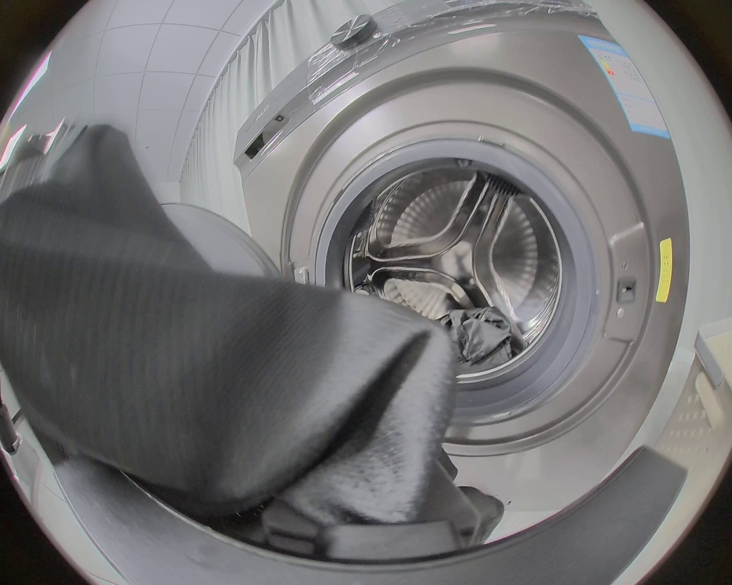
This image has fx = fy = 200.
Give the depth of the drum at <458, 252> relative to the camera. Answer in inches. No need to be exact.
It's about 17in away.
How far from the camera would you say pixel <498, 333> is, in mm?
It's roughly 279mm from the lens.
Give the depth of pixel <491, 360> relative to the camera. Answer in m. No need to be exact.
Close to 0.27m.
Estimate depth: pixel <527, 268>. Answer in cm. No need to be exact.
Pixel <527, 268> sits about 37cm away.
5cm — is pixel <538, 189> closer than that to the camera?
nope
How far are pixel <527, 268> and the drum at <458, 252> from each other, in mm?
I get 163mm.
